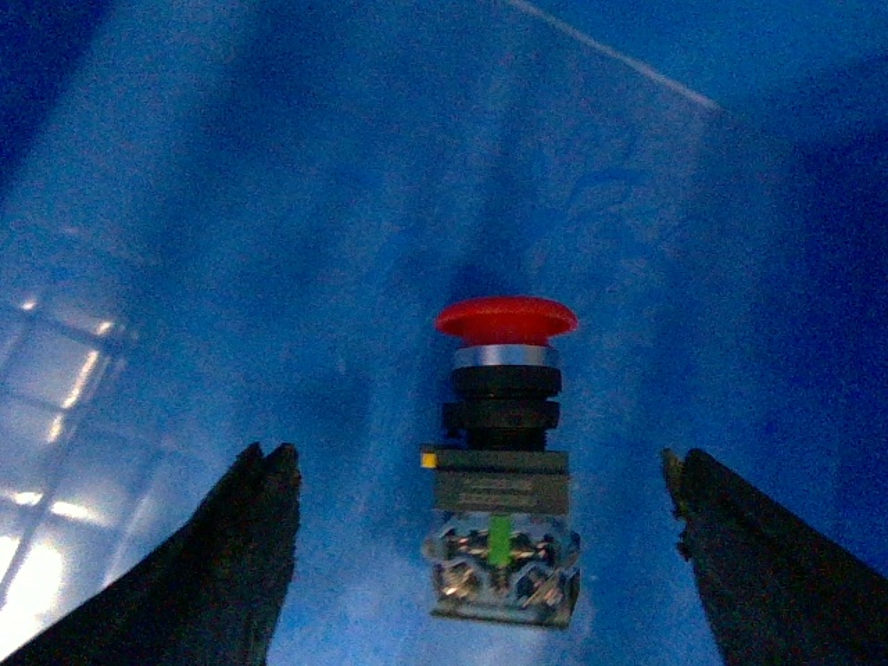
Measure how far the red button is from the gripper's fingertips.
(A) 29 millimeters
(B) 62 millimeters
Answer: (B)
